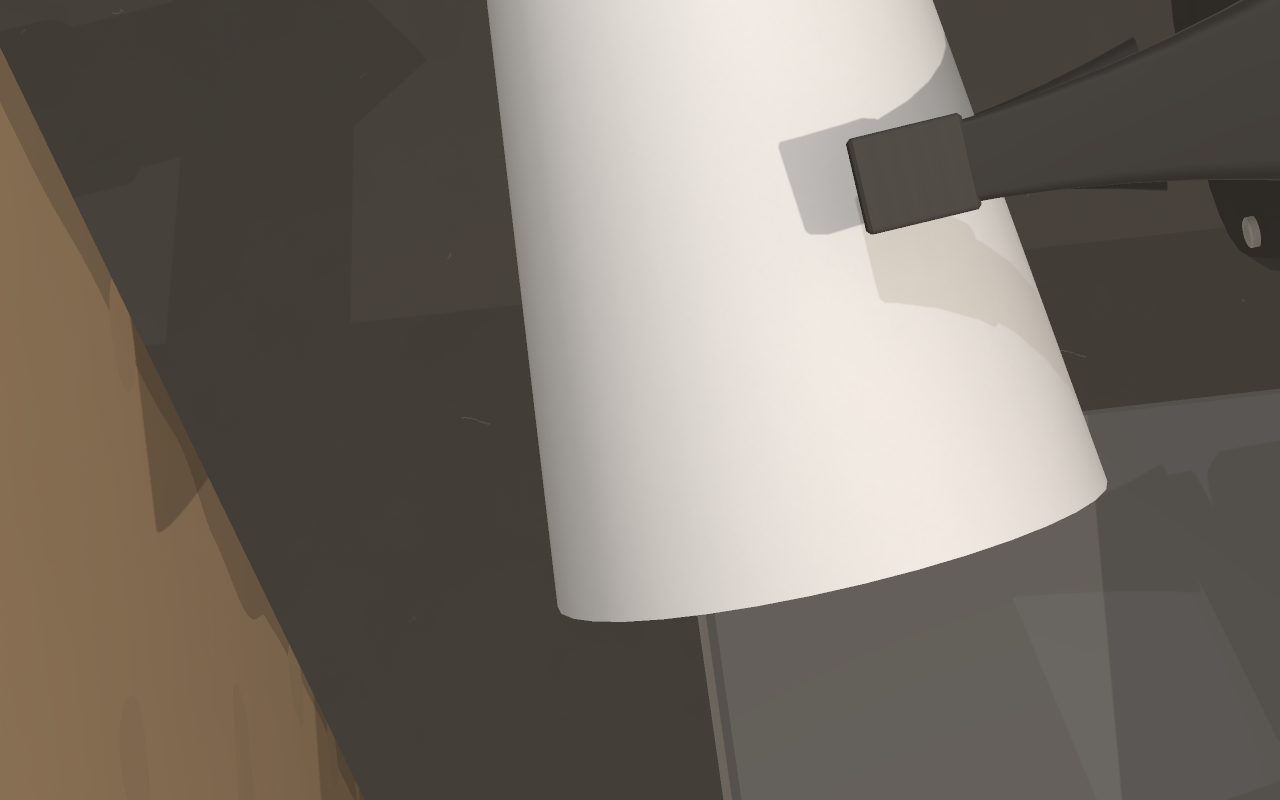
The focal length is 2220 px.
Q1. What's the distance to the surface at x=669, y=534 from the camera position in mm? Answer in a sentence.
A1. In camera coordinates, the surface at x=669, y=534 has a depth of 305 millimetres.

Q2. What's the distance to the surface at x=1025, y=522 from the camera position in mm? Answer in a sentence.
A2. In camera coordinates, the surface at x=1025, y=522 has a depth of 305 millimetres.

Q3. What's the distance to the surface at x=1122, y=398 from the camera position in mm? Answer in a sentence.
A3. In camera coordinates, the surface at x=1122, y=398 has a depth of 1302 millimetres.

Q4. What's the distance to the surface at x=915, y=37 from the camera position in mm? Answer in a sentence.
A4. In camera coordinates, the surface at x=915, y=37 has a depth of 313 millimetres.

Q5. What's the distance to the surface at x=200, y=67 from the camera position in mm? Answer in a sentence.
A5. In camera coordinates, the surface at x=200, y=67 has a depth of 1380 millimetres.

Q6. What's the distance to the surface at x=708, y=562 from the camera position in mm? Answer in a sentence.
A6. In camera coordinates, the surface at x=708, y=562 has a depth of 302 millimetres.

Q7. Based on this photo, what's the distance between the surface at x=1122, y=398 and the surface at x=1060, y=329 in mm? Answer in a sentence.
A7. distance from the surface at x=1122, y=398 to the surface at x=1060, y=329 is roughly 55 millimetres

